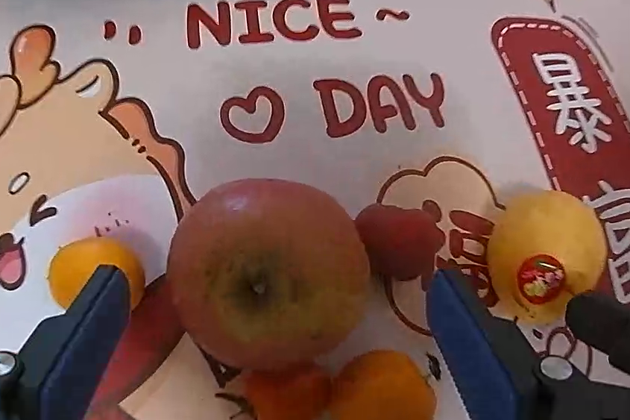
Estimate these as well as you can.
If the camera were centred on the little tangerine seen at 285,395 and should pan to centre the red fruit seen at 398,245, which pan direction would be an error, left or right?
left

Going left to right through the image, is the little tangerine seen at 285,395 the first of the little tangerine seen at 285,395 and the red fruit seen at 398,245 you would count?
yes

If the picture were flipped upside down, would the little tangerine seen at 285,395 be above the red fruit seen at 398,245?
yes

